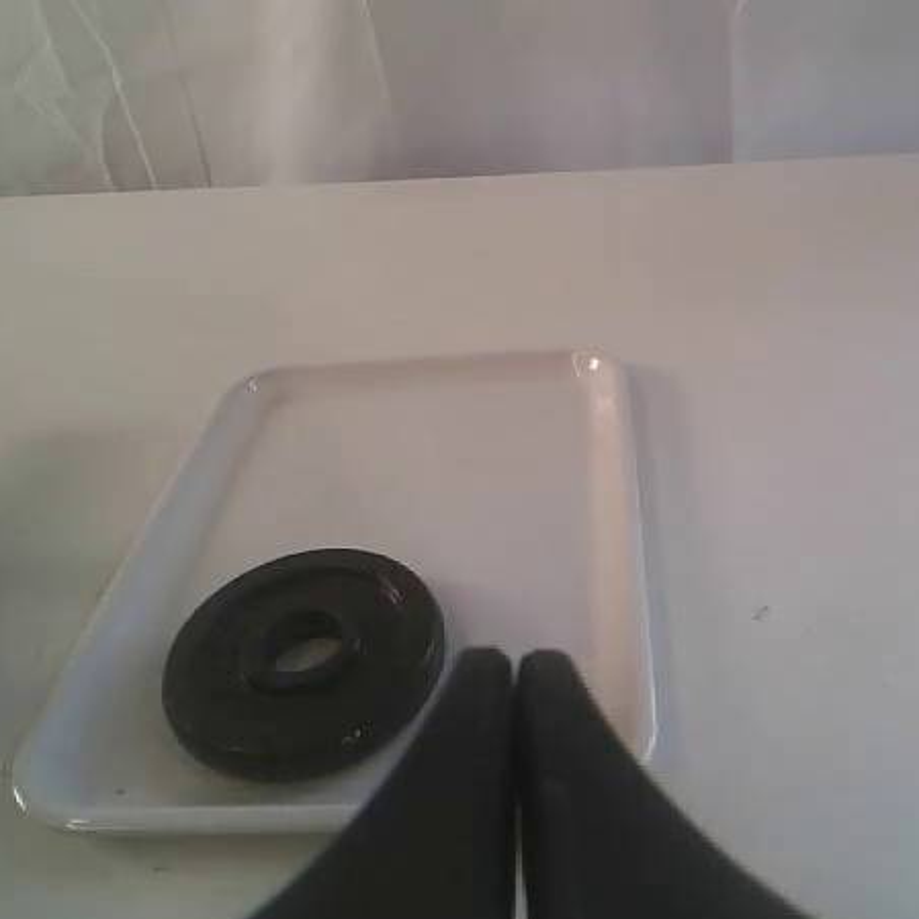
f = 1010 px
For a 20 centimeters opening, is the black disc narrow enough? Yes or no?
Yes
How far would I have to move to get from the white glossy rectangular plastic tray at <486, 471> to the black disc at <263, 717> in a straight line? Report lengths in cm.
About 14.2 centimeters apart.
